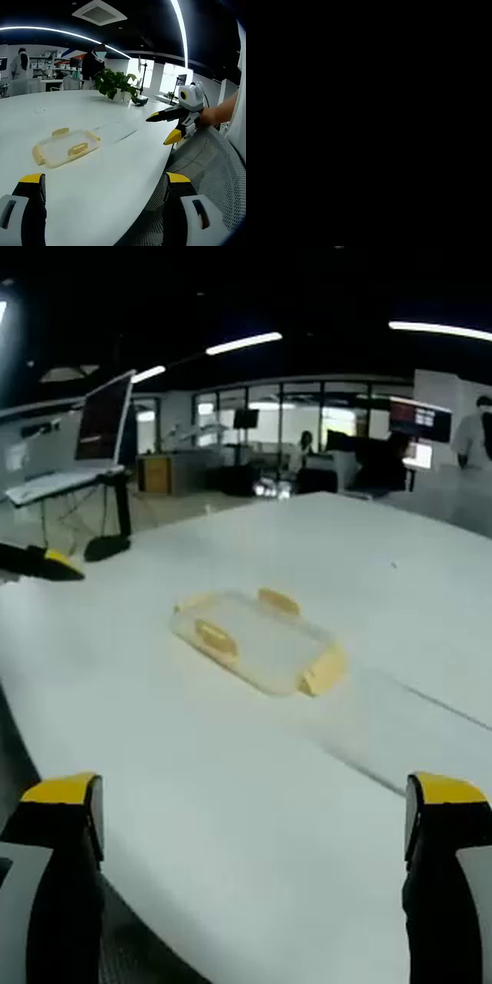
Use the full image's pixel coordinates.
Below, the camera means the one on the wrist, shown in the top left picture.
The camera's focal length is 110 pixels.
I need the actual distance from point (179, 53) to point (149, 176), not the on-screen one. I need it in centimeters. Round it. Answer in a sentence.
Point (149, 176) lies at a distance from point (179, 53) of about 544 centimeters.
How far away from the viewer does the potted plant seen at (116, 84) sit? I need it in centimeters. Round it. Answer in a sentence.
Relative to the camera, the potted plant seen at (116, 84) sits at a depth of 83 centimeters.
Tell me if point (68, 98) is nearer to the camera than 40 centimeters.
Nope
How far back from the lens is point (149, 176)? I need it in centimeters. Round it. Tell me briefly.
The camera sees point (149, 176) at a depth of 25 centimeters.
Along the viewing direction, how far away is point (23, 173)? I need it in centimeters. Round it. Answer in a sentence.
The estimated depth of point (23, 173) from the camera is 14 centimeters.
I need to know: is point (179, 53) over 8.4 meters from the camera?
Nope
